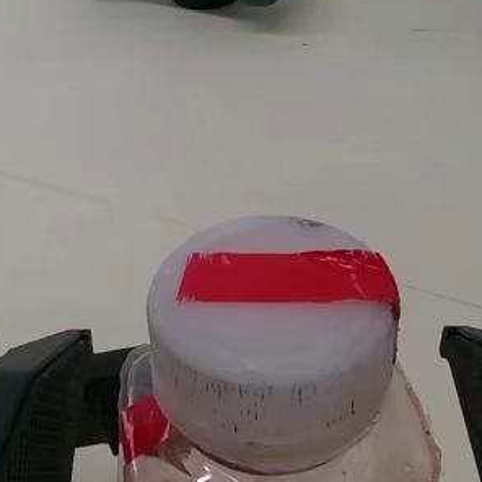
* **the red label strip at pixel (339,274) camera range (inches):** 4
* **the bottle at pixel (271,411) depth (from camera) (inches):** 4
